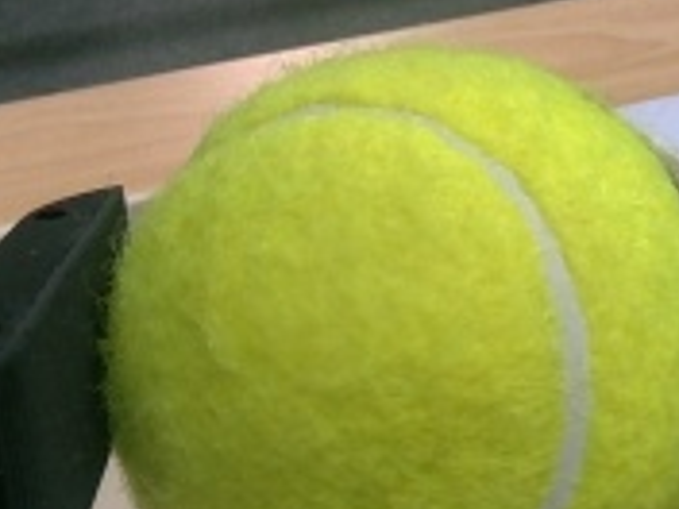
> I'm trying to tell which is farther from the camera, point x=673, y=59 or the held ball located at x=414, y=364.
Point x=673, y=59.
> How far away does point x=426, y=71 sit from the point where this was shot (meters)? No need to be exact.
0.09 m.
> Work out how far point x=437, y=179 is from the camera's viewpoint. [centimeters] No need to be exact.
8 cm.
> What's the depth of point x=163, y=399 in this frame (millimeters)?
86 mm.
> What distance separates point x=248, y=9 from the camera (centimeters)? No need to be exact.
150 cm.
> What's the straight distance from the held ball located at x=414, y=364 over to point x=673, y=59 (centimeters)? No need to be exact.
42 cm.
